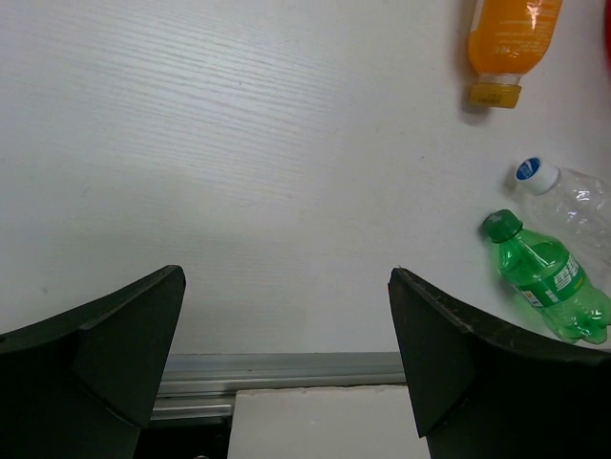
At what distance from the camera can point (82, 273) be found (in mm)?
259

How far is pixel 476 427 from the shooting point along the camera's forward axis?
7.6 centimetres

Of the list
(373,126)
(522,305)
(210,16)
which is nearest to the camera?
(210,16)

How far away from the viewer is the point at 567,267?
347 mm

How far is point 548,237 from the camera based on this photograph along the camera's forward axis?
14.33 inches

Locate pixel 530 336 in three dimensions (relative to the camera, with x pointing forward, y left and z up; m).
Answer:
(0.080, -0.050, -0.022)

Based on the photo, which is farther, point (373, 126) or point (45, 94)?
point (373, 126)

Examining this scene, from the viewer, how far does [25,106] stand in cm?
23.5

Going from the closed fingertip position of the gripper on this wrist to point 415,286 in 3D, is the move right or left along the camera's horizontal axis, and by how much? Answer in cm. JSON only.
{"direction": "right", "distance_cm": 4.2}

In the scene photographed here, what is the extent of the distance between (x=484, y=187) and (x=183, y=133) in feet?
0.942

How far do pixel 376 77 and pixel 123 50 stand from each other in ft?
0.639

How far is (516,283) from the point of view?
0.374 meters

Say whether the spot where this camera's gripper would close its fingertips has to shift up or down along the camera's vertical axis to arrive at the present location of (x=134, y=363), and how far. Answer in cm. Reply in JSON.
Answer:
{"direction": "down", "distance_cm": 2.1}

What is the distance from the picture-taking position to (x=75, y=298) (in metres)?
0.259

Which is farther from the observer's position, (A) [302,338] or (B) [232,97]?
(A) [302,338]

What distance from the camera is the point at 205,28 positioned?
0.265 m

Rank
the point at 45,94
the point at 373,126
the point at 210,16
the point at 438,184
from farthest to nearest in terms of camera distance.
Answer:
the point at 438,184, the point at 373,126, the point at 210,16, the point at 45,94

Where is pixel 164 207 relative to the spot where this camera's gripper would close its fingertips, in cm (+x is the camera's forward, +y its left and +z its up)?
(12.2, 9.1, 3.6)

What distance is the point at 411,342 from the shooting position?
0.119 m

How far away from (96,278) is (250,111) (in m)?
0.164

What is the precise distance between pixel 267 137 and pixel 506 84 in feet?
0.713

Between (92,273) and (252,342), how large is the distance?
132 millimetres

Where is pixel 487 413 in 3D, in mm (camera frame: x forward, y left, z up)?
(71, -36, -35)

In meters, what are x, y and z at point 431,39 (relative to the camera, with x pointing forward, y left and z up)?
(0.328, -0.118, 0.170)

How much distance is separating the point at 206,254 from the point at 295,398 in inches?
5.79

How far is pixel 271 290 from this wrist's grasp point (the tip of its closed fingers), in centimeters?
16.2

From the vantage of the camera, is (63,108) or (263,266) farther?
(263,266)
